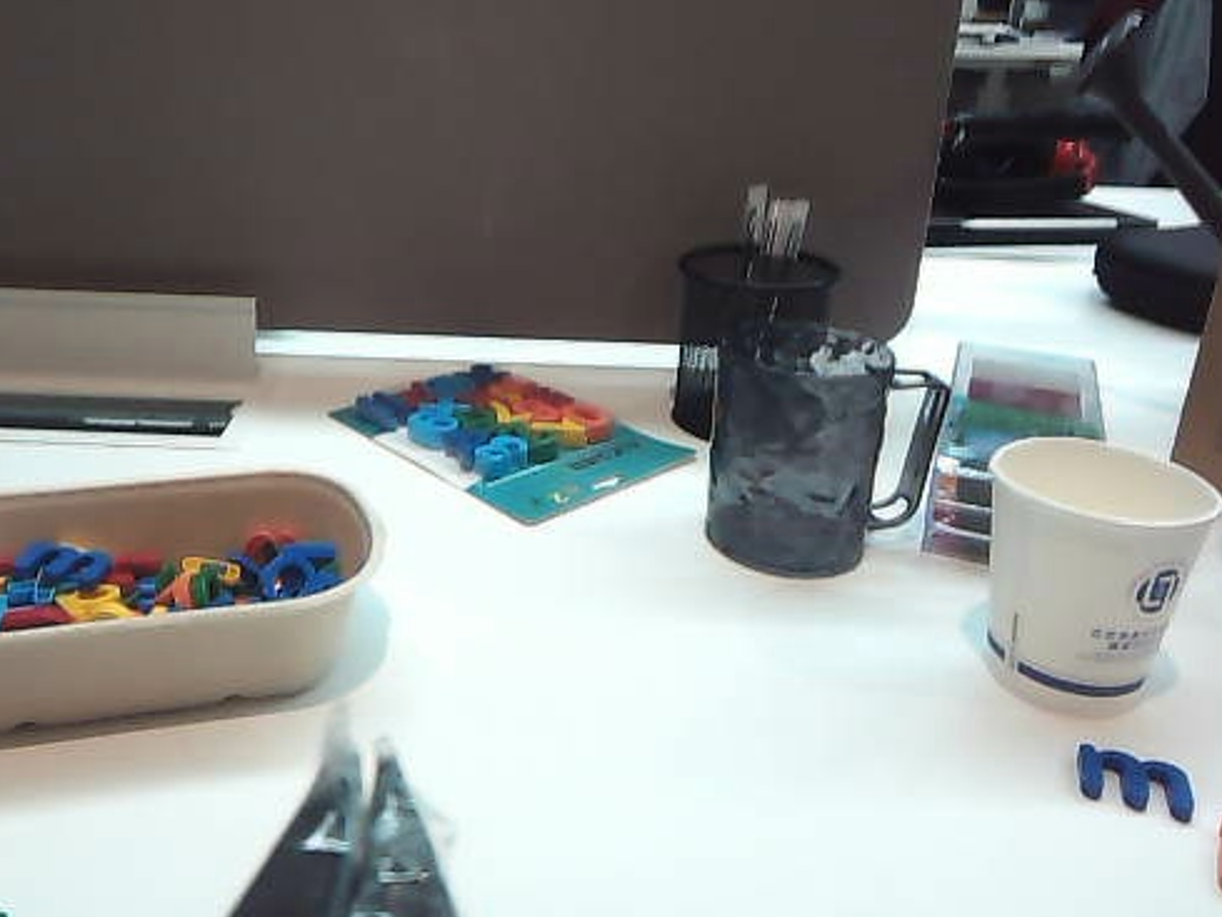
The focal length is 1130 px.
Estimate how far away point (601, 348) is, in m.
0.78
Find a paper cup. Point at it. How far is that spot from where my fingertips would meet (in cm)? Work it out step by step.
Where the fingertips would meet: pixel (363, 776), depth ≈ 9.6 cm
Paper cup: pixel (1093, 575), depth ≈ 39.7 cm
Ahead = object depth - fingertip depth = 39.7 - 9.6 = 30.1 cm
Right of the fingertips ≈ 22.5 cm
Down from the fingertips ≈ 4.7 cm
Total distance = √(ahead² + right² + down²) = √(30.1² + 22.5² + 4.7²) = 37.9 cm
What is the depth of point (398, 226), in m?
0.73
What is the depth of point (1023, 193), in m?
1.16
